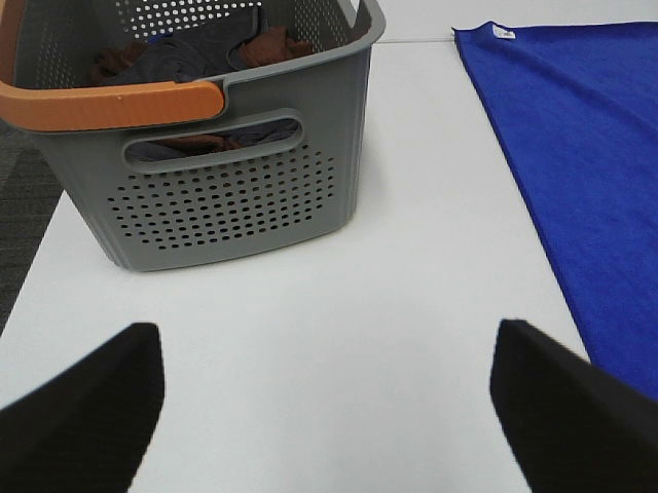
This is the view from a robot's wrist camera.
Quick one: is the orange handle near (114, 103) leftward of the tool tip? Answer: Yes.
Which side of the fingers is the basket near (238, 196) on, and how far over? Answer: Left 6.5 centimetres.
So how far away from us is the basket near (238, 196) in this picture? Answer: Around 39.3 centimetres.
